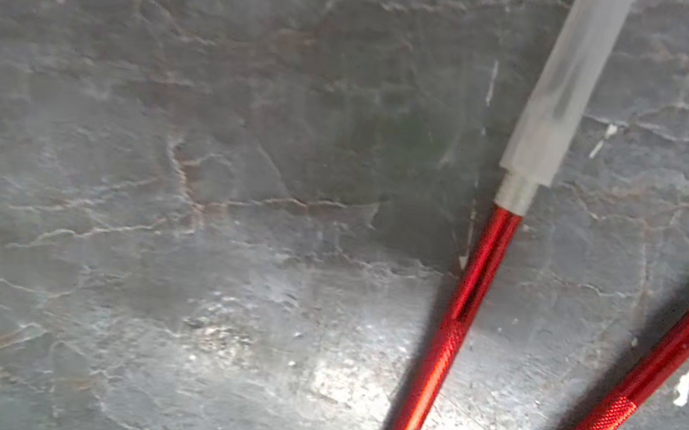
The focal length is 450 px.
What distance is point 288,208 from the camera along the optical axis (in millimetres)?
111

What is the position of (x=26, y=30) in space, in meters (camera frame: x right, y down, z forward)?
(-0.067, -0.036, 0.107)

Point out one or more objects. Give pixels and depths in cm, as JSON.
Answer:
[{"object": "outermost red knife", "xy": [440, 359], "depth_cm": 11.1}]

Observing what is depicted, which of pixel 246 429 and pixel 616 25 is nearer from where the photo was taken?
pixel 616 25

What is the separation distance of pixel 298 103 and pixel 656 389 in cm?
11.3

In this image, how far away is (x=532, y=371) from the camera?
4.57 inches

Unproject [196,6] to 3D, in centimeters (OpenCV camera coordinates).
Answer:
(-3.1, -4.1, 10.4)

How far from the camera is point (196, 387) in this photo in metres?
0.122

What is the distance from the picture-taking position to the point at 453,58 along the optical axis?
102mm

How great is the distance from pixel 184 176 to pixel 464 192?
0.218ft

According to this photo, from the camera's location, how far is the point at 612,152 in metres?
0.104

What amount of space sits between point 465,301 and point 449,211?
21 millimetres

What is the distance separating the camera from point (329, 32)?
0.103 m

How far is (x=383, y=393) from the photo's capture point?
120 millimetres

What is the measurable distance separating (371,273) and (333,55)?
4.8cm

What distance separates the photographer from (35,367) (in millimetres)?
124

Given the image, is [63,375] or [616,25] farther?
[63,375]
